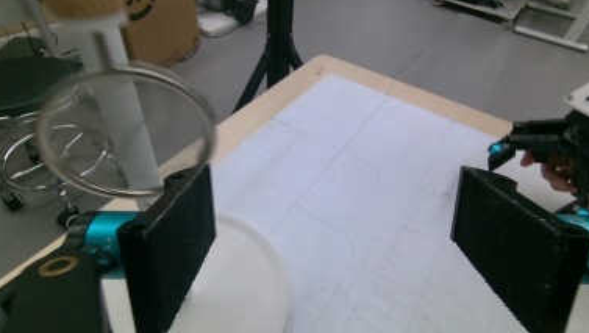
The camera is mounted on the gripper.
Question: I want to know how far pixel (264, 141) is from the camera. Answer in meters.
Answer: about 0.52 m

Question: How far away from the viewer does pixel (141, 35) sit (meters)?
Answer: about 1.68 m

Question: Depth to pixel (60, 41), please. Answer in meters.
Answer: about 1.99 m

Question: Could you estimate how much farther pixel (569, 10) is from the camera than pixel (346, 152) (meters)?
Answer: about 2.43 m

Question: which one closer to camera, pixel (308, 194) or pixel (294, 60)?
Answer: pixel (308, 194)

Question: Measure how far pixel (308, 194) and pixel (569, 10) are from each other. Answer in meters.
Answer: about 3.77 m

